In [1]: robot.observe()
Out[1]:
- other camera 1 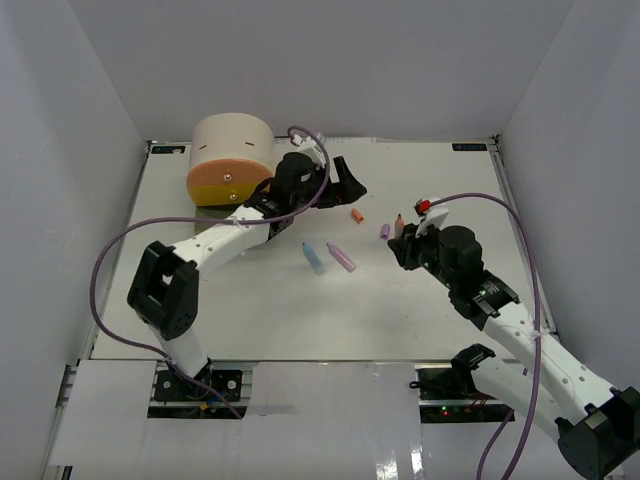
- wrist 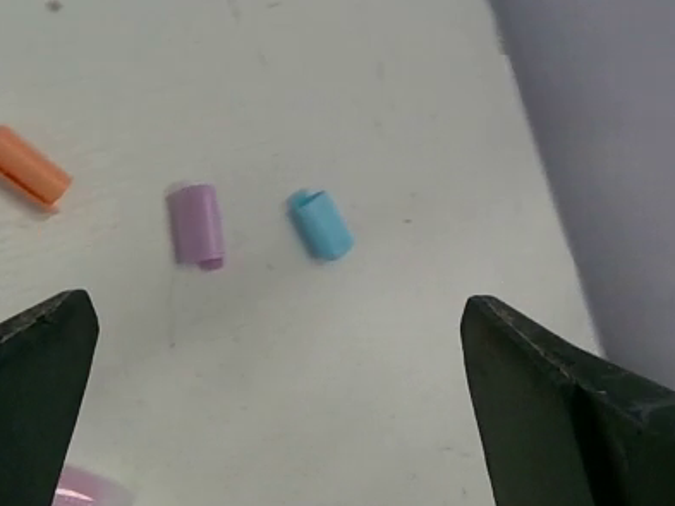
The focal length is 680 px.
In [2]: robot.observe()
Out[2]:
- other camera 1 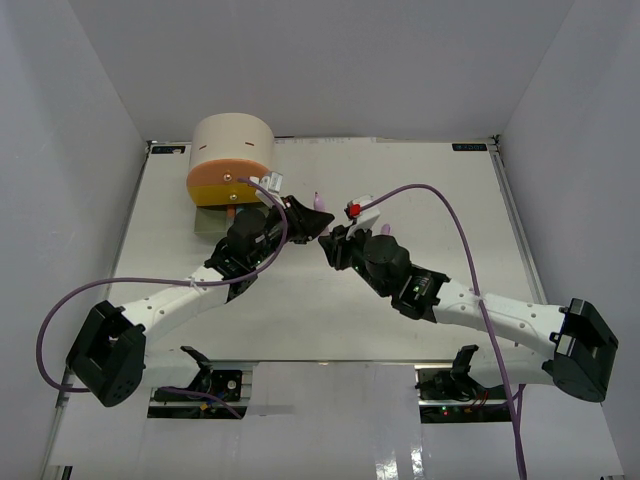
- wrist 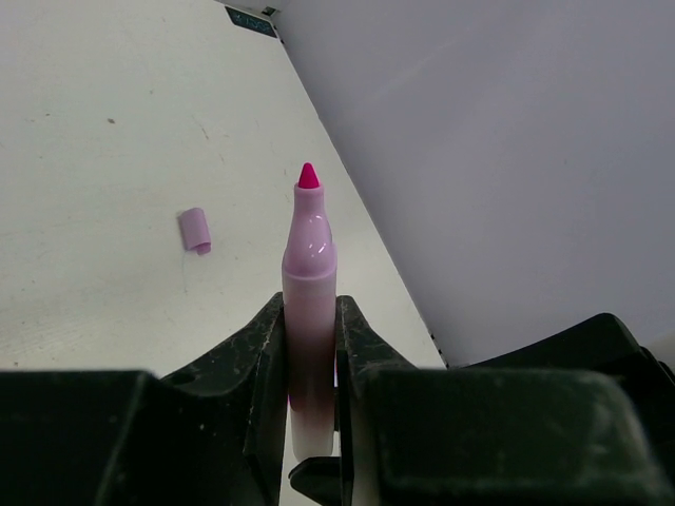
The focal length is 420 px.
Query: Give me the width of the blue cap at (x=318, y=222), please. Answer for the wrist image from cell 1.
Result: It's about 2.7 cm across.
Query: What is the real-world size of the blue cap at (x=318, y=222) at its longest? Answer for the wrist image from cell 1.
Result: Around 4.8 cm long.
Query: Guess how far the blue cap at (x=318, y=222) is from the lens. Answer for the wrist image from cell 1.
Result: About 40.7 cm from the camera.
